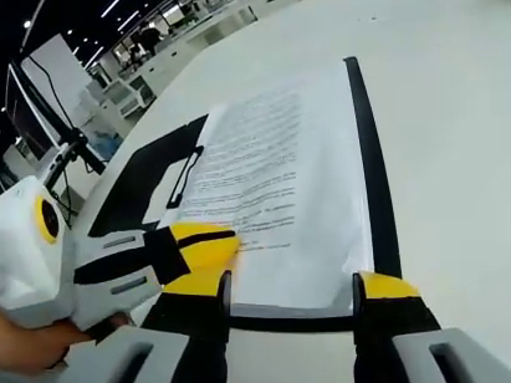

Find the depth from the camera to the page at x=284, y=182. The camera is separated from the page at x=284, y=182 by 20.6 cm.
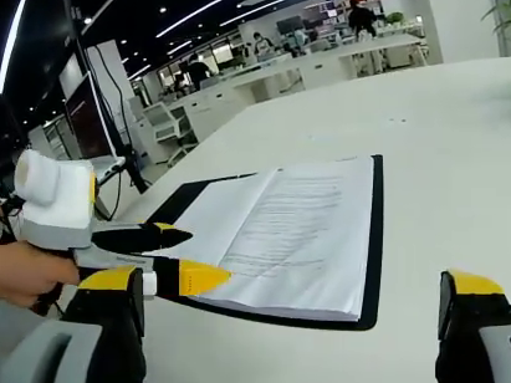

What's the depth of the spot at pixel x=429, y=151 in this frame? As far as I can tell, the spot at pixel x=429, y=151 is 37.1 cm from the camera.
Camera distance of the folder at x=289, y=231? From the viewpoint of this photo, the folder at x=289, y=231 is 34.2 cm away.
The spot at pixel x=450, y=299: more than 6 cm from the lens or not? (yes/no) Yes
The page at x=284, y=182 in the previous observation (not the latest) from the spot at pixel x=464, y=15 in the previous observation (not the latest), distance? In the real scene, the page at x=284, y=182 in the previous observation (not the latest) and the spot at pixel x=464, y=15 in the previous observation (not the latest) are separated by 37.9 cm, point to point.
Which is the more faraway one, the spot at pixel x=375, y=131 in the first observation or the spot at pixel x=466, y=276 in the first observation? As for the spot at pixel x=375, y=131 in the first observation and the spot at pixel x=466, y=276 in the first observation, the farther away is the spot at pixel x=375, y=131 in the first observation.
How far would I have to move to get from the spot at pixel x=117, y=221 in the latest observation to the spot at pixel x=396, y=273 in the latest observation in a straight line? distance from the spot at pixel x=117, y=221 in the latest observation to the spot at pixel x=396, y=273 in the latest observation is roughly 67.3 cm
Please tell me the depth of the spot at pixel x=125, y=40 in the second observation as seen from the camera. Relative to the camera, the spot at pixel x=125, y=40 in the second observation sits at a depth of 445.8 cm.
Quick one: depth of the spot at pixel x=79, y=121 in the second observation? The spot at pixel x=79, y=121 in the second observation has a depth from the camera of 67.3 cm.
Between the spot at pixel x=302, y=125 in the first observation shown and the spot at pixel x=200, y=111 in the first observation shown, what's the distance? The estimated distance from the spot at pixel x=200, y=111 in the first observation shown to the spot at pixel x=302, y=125 in the first observation shown is 28.6 cm.
